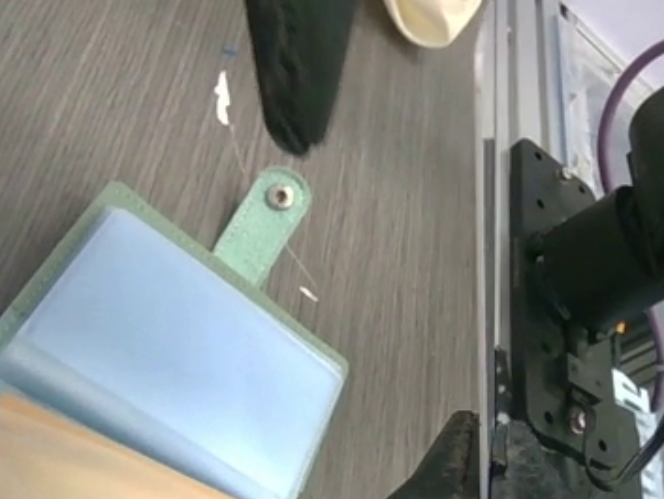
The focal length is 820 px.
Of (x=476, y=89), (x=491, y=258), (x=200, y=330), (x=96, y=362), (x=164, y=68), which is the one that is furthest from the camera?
(x=476, y=89)

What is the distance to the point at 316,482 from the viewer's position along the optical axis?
11.25 inches

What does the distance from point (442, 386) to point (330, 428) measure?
6.8 cm

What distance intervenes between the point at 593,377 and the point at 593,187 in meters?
0.167

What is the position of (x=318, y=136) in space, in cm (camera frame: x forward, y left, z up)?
(14.6, 0.1, 1.9)

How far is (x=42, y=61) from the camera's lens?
311 millimetres

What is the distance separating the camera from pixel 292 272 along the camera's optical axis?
331mm

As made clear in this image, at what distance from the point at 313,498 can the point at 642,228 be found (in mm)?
201

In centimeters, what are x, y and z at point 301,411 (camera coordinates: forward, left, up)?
(27.5, 0.9, -5.4)

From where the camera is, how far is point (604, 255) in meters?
0.383

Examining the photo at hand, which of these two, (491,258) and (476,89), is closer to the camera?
(491,258)

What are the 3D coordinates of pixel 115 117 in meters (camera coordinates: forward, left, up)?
(0.318, 0.075, 0.046)

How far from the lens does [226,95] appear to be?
0.359 meters

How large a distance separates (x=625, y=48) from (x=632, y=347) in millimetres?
317

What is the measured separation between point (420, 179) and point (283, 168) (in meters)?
0.087

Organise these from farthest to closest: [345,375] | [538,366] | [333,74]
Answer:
1. [538,366]
2. [345,375]
3. [333,74]

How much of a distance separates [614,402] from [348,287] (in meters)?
0.166

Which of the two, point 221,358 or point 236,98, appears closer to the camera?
point 221,358

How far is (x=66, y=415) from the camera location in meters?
0.237

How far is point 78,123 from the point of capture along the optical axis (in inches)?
12.04

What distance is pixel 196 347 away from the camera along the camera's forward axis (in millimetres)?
263

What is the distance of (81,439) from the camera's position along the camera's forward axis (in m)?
0.230

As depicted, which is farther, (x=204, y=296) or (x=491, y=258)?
(x=491, y=258)
